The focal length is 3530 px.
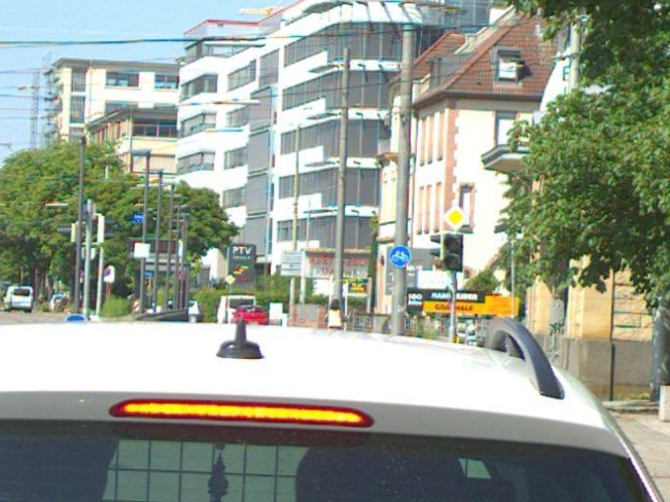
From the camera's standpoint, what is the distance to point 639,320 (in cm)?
5978

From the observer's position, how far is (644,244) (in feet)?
178

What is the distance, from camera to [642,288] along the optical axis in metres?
59.9

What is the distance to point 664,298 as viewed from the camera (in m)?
59.8
